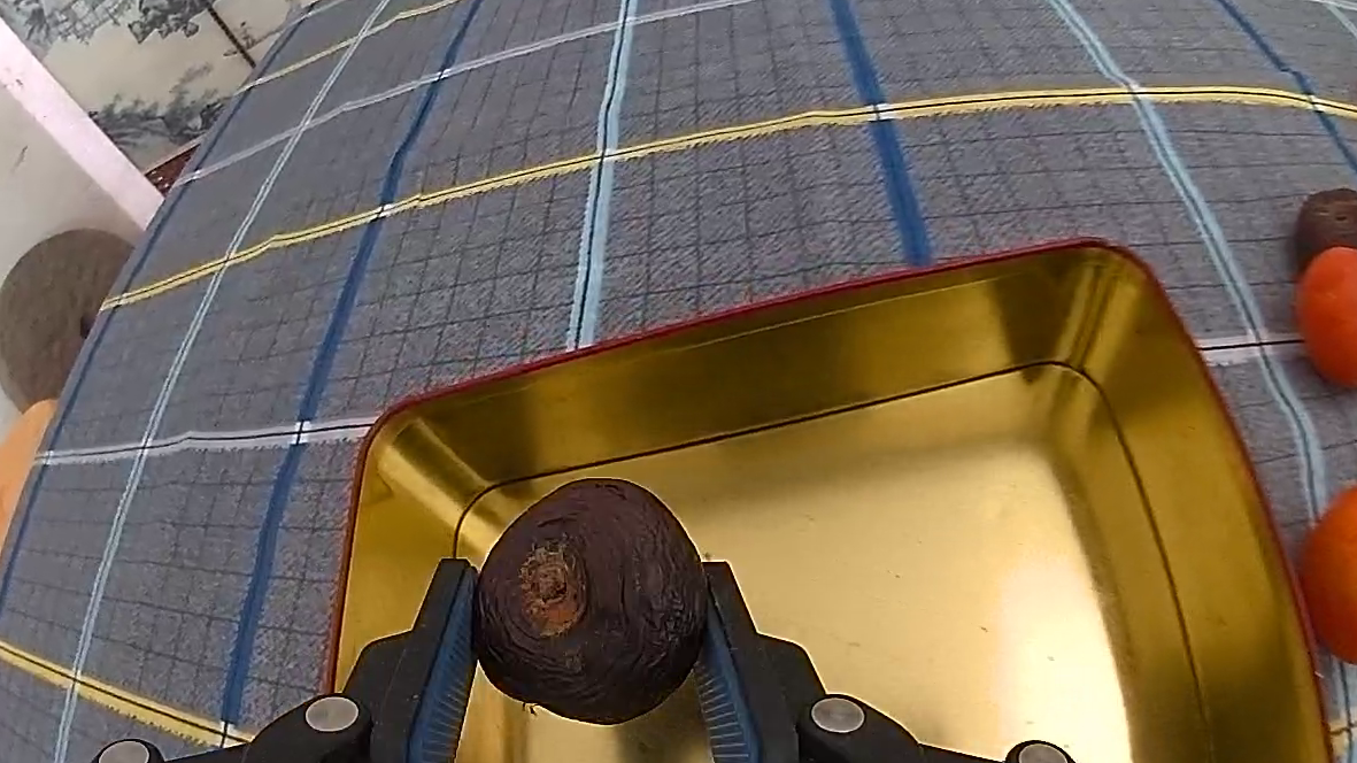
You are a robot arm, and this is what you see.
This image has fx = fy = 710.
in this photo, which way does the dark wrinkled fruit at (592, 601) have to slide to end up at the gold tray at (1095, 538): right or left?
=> Right
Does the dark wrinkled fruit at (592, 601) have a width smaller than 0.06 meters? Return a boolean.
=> True
